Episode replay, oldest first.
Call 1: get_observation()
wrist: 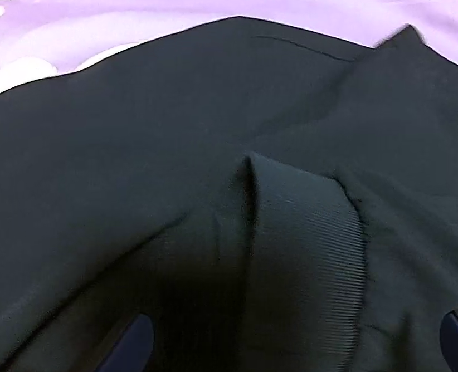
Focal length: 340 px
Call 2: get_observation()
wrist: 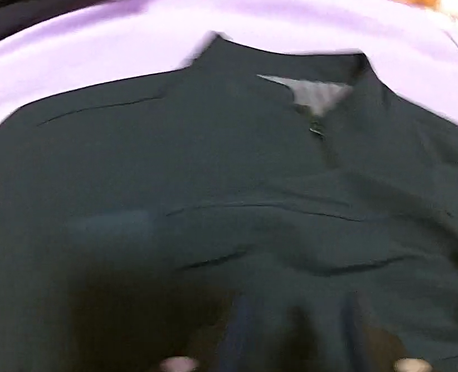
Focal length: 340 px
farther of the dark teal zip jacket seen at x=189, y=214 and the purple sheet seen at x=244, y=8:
The purple sheet
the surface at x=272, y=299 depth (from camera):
0.16 m
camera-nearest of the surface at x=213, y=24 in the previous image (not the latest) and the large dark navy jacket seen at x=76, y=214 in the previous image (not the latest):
The large dark navy jacket seen at x=76, y=214 in the previous image (not the latest)
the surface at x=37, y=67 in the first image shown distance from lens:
0.22 m
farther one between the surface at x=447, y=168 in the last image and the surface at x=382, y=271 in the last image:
The surface at x=447, y=168 in the last image
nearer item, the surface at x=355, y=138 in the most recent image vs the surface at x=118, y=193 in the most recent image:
The surface at x=118, y=193 in the most recent image
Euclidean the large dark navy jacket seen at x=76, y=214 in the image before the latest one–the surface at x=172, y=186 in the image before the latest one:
0.04 m
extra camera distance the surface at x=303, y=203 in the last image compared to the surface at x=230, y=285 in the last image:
0.05 m
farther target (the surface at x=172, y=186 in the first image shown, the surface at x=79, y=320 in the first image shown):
The surface at x=172, y=186 in the first image shown
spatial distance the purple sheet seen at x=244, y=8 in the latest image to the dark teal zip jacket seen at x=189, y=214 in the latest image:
0.27 m
